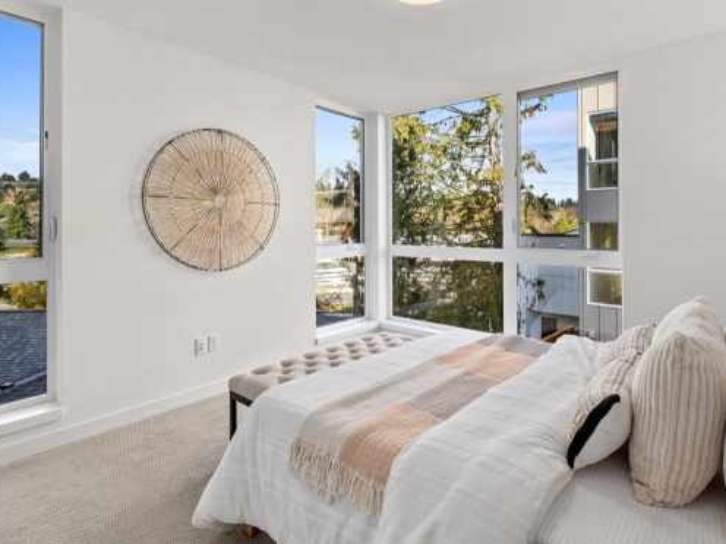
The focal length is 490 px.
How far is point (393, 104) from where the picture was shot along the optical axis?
459cm

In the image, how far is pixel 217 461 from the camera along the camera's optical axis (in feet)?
8.31

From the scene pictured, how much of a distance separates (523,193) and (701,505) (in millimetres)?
3203

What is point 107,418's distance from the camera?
9.66 feet

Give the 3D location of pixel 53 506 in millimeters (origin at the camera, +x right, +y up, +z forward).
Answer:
(-1321, -1005, 2135)

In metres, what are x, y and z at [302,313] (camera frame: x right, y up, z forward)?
(-0.52, -0.36, 4.18)

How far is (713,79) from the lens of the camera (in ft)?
9.61

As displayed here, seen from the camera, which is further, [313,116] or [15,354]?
[313,116]

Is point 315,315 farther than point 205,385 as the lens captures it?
Yes

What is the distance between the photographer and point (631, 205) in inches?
129

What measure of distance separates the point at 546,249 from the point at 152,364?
119 inches

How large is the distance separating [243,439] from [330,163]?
128 inches

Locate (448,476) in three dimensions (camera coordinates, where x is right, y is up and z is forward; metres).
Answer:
(0.22, -0.53, 1.25)

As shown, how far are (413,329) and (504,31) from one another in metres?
2.84

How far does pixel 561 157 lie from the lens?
377 cm

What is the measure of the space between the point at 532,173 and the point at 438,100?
1116 mm

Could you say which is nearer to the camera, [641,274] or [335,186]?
[641,274]

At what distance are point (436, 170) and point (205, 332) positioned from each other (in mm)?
2608

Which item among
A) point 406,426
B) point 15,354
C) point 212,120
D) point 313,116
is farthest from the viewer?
point 313,116

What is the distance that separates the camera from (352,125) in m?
4.87

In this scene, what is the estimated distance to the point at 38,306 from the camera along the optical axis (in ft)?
9.13

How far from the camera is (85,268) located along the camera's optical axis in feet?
9.35

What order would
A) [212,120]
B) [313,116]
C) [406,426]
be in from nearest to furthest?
[406,426]
[212,120]
[313,116]
